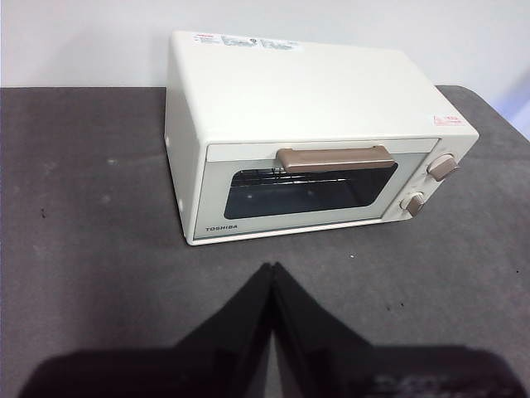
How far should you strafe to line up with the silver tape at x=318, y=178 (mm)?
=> No silver tape in view.
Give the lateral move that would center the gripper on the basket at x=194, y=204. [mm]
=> Not in frame.
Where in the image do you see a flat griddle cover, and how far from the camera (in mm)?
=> Flat griddle cover not found.
